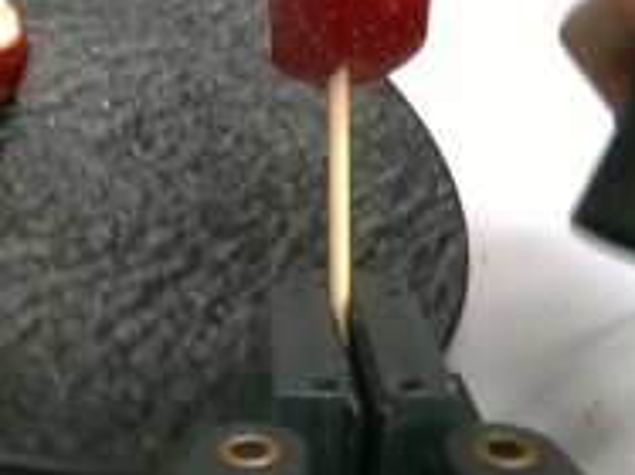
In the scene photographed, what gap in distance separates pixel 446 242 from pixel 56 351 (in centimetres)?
11.2

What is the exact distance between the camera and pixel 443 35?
1.191 feet

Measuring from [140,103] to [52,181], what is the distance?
0.150 ft

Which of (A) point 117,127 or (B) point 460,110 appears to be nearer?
(A) point 117,127

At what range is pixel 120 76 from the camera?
0.22m

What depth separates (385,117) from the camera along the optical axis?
24.4 centimetres

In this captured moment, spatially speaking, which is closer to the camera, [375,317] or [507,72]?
[375,317]

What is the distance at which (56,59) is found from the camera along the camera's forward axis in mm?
211

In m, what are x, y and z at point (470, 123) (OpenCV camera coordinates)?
(0.062, -0.046, 0.313)

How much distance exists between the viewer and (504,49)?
0.38 m

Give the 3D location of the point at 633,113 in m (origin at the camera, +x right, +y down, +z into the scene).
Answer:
(0.066, -0.026, 0.164)

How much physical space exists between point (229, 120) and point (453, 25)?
191mm

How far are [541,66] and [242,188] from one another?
23.5 centimetres

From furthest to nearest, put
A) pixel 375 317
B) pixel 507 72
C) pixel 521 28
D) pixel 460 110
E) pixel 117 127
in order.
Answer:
pixel 521 28, pixel 507 72, pixel 460 110, pixel 117 127, pixel 375 317

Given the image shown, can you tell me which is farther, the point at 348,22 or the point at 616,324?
the point at 616,324

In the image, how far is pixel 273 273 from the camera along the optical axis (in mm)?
187

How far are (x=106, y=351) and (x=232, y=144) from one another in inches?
3.50

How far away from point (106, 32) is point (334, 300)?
0.16 m

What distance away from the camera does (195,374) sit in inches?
5.92

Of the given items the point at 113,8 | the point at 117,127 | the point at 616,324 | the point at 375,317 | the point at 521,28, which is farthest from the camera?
the point at 521,28

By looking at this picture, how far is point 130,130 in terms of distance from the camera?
0.668ft

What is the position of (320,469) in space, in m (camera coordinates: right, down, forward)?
(0.000, 0.025, 0.077)

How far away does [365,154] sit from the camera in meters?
0.23
